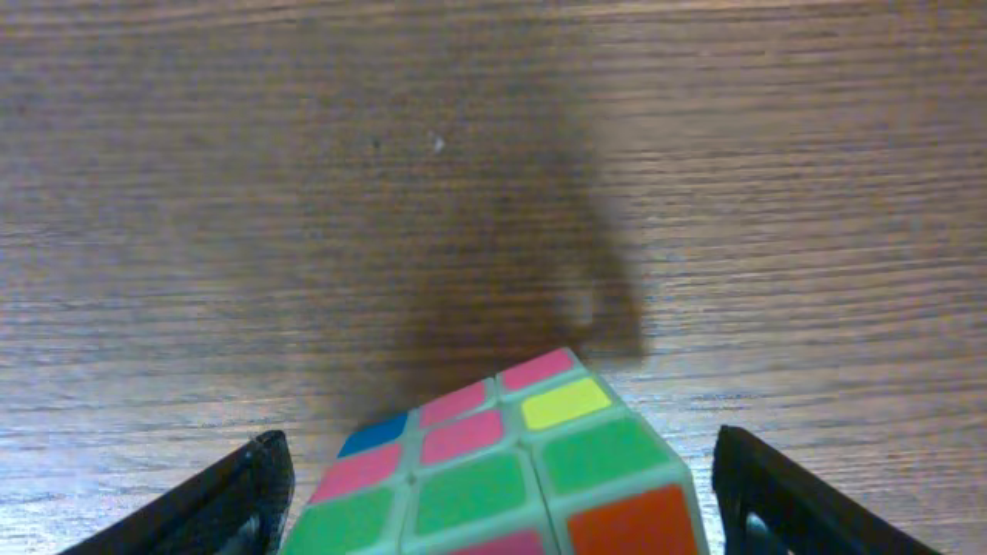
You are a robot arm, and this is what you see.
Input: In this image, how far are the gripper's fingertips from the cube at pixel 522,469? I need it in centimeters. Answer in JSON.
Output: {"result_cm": 2.0}
